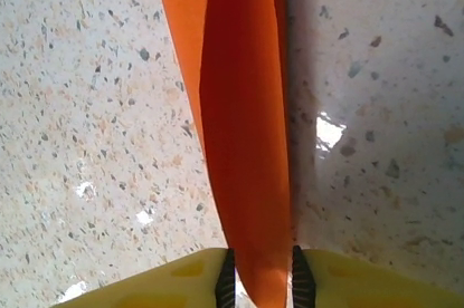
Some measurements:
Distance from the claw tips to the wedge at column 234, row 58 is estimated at 45 mm.
